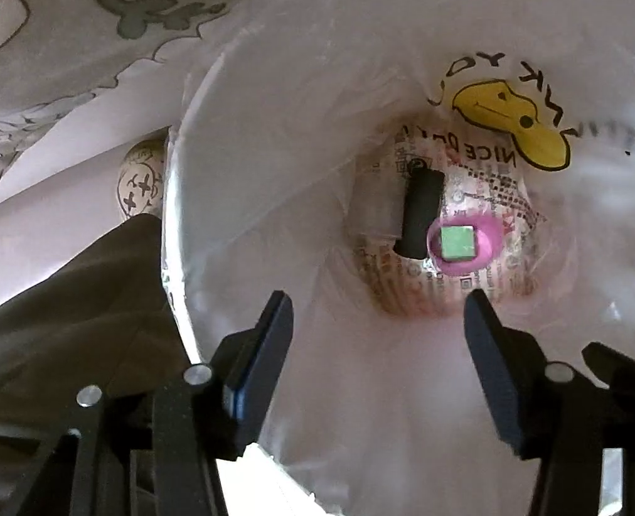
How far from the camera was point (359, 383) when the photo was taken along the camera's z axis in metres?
0.221

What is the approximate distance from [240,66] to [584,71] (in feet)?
0.537

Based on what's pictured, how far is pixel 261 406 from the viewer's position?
92 mm

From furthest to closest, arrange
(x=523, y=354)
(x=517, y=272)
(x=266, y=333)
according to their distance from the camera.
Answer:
(x=517, y=272), (x=266, y=333), (x=523, y=354)

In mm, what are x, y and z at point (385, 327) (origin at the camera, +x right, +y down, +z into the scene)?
(54, 58, 311)

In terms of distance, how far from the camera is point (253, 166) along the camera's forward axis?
13.7cm

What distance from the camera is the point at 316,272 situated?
0.237 m

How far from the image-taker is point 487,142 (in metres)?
0.287

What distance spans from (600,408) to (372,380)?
0.597 ft

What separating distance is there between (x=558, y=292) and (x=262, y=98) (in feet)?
0.764

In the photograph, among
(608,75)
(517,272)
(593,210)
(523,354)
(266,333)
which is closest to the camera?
(523,354)

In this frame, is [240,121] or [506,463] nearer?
[240,121]

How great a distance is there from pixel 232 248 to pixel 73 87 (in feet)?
0.261

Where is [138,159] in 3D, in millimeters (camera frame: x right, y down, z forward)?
(-197, -98, 376)

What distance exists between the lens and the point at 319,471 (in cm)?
13.6

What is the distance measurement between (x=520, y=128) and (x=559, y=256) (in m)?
0.100

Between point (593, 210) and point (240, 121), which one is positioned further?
point (593, 210)

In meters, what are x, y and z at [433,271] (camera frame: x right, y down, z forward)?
(0.108, 0.014, 0.352)

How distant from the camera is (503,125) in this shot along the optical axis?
0.254m

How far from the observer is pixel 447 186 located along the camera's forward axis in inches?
12.74

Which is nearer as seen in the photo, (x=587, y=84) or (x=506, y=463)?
(x=587, y=84)

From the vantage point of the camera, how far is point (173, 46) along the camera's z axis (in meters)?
0.104

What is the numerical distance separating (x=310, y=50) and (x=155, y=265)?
20.9 cm
